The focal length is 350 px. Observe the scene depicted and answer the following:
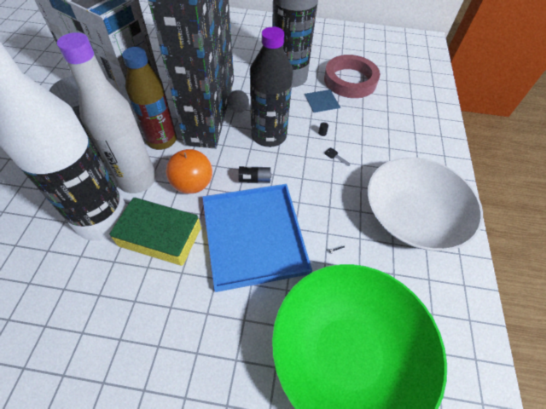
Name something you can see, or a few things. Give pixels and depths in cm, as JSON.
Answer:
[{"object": "bottle", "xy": [270, 90], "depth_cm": 50.5}, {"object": "bowl", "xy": [357, 343], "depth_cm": 42.4}, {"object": "tray", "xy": [254, 238], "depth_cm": 50.1}]

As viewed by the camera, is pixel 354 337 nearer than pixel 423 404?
No

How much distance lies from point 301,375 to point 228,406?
0.087m

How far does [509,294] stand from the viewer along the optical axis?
120.4 centimetres

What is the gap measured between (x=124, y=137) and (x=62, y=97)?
0.371 ft

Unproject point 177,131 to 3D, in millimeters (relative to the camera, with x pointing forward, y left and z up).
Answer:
(616, 167, 128)

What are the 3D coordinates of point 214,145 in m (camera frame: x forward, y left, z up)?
(0.588, 0.098, 0.099)

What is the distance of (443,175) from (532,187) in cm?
124.3

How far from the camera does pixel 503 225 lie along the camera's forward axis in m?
1.360

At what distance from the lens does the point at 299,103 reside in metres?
0.668

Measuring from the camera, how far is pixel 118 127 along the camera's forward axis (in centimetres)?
43.5

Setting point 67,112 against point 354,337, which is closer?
point 67,112

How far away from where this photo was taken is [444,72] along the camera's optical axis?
73.7 centimetres

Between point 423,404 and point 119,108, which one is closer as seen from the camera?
point 423,404

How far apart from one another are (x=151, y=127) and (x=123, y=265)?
0.216 meters

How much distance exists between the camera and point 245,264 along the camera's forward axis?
478 millimetres

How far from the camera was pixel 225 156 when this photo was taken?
58.8 centimetres

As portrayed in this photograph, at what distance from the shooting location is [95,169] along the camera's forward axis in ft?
1.359
